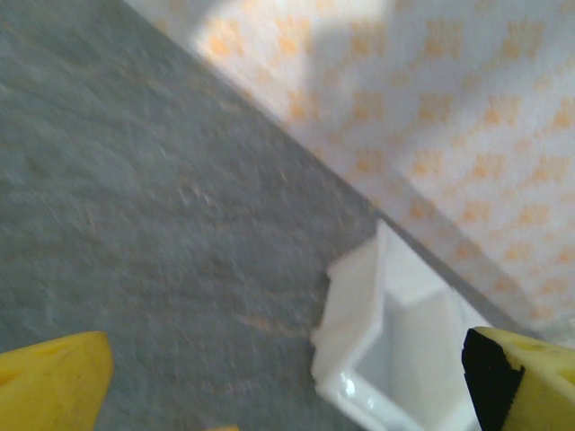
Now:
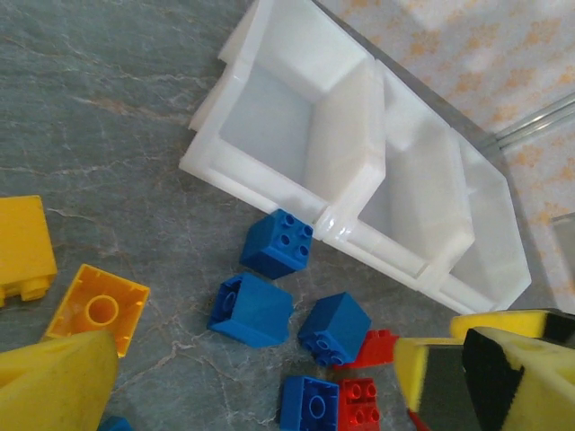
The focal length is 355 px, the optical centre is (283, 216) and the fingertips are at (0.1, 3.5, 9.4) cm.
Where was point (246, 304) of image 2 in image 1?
out of view
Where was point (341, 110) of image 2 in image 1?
[426, 331]
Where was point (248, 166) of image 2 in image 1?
[369, 395]
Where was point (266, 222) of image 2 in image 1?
out of view
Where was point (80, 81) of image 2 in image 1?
[242, 302]
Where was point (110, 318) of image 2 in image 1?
out of view
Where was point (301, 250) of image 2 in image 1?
out of view
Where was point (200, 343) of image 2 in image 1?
out of view
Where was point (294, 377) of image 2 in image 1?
out of view
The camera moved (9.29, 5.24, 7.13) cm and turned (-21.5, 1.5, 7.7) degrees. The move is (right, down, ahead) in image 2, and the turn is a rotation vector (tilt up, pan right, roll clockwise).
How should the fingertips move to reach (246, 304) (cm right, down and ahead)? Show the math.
Same point in image 1: out of view, so can't triangulate
Depth ≈ 20.7 cm
Right of the camera = (x - centre x) × depth / focal length = (246 - 283) × 20.7 / 355 = -2.2 cm
Down from the camera = (y - centre y) × depth / focal length = (304 - 216) × 20.7 / 355 = 5.1 cm
Offset = (right, down, depth) - fingertips = (-2.2, 5.1, 20.7) - (0.1, 3.5, 9.4) = (-2.3, 1.6, 11.3) cm
Between the fingers? no
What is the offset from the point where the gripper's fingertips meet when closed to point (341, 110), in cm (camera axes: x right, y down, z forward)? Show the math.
Same point in image 1: (426, 331)
Lens distortion: small
Without the rotation = (426, 331) rotated by (21.5, -1.5, -7.7) degrees = (415, 175)
Parallax in x = 415 - 341 = 74 px
Pixels from centre = 415 - 283 = 132 px
Depth = (focal length × move right - pixels from centre × move ahead) / parallax = (355 × 9.29 - 132 × 7.13) / 74 = (3297.95 - 941.16) / 74 = 2356.79 / 74 = 31.8 cm
Right of the camera = (x - centre x) × depth / focal length = (341 - 283) × 31.8 / 355 = 5.2 cm
Down from the camera = (y - centre y) × depth / focal length = (110 - 216) × 31.8 / 355 = -9.5 cm
Offset = (right, down, depth) - fingertips = (5.2, -9.5, 31.8) - (0.1, 3.5, 9.4) = (5.1, -13.0, 22.4) cm
Between the fingers? no
